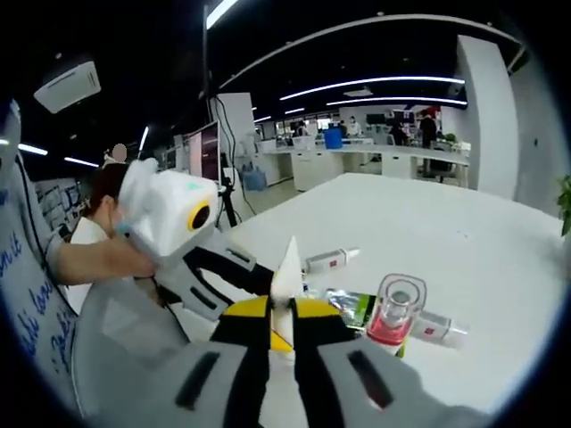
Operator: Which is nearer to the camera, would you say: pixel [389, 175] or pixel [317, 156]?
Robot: Pixel [389, 175].
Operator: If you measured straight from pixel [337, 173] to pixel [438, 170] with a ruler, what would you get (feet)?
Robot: 5.5 ft.
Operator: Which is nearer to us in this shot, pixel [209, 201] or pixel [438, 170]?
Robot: Pixel [209, 201].
